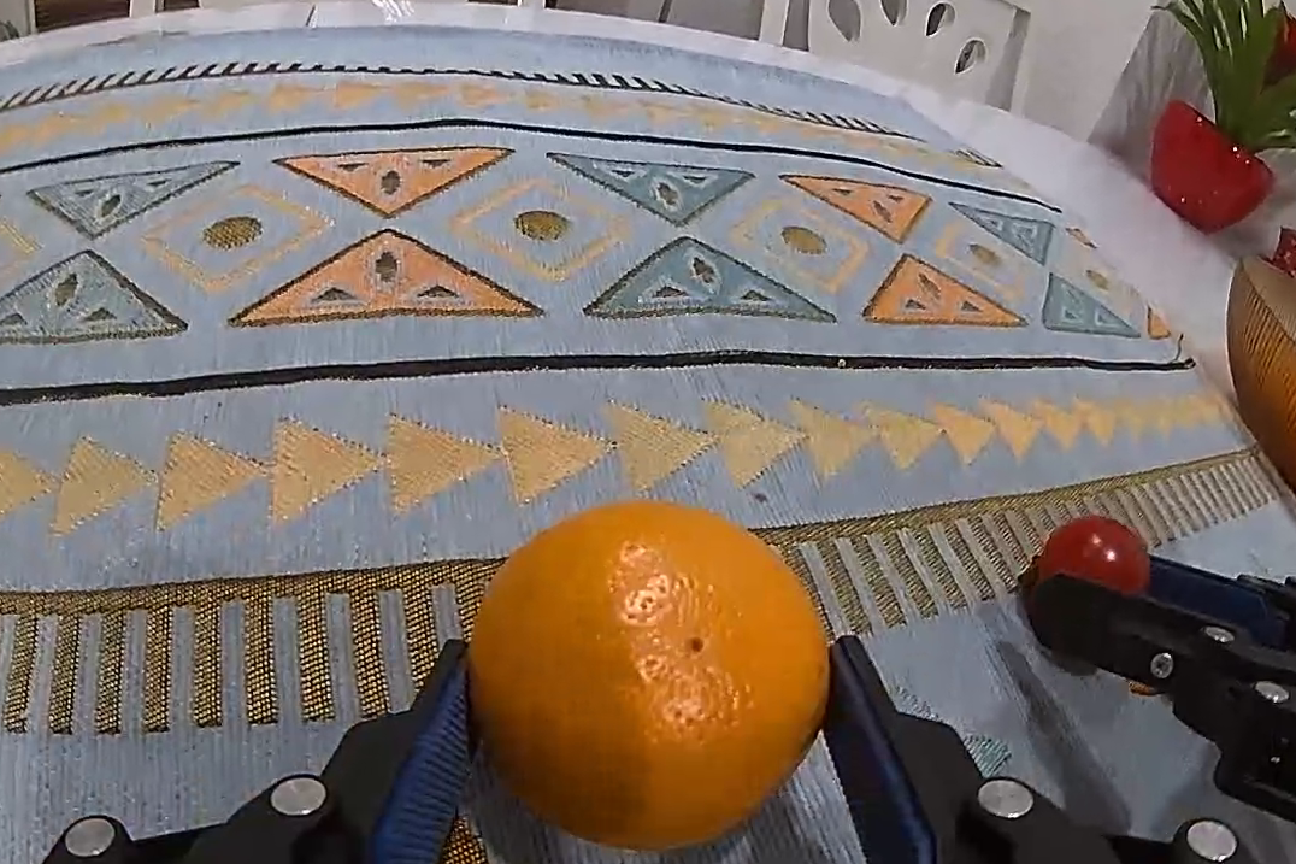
Facing the lens head-on, would the red fruit at pixel (1099,550) be off to your right or left?
Answer:
left
Would you need to subtract from the patterned cloth at pixel (121,419)'s x-coordinate to reach the centre's x?
Answer:
no
If the gripper traveled in a straight line from the camera to each object, which trip would be longer, the orange at pixel (649,653) or the red fruit at pixel (1099,550)?
Answer:
the red fruit
Drawing a vertical divider line midway between the orange at pixel (649,653) and the red fruit at pixel (1099,550), which side of it is the orange at pixel (649,653) on, left or right?
Answer:
left
